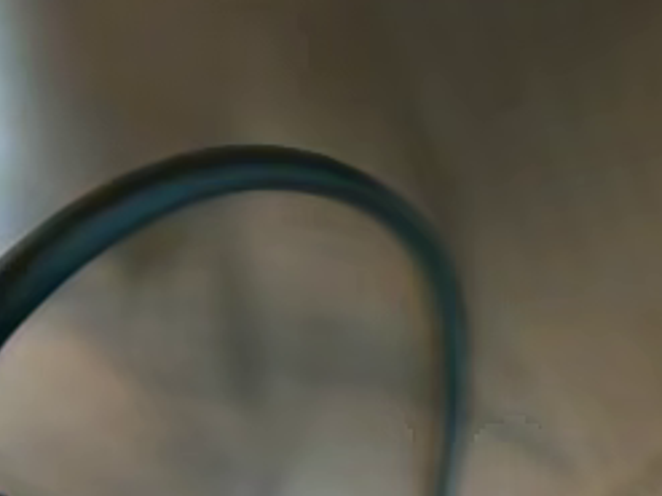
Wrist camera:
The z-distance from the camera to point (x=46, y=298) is 128 mm.
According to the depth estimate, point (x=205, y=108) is 115 mm from the camera.
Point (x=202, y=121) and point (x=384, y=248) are 37 mm apart.
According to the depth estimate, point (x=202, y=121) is 117 mm from the camera.
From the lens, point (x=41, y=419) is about 142 mm away.
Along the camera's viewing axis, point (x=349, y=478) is 169 mm out.
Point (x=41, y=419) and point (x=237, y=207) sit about 49 mm from each other.
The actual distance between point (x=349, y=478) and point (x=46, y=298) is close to 71 mm.
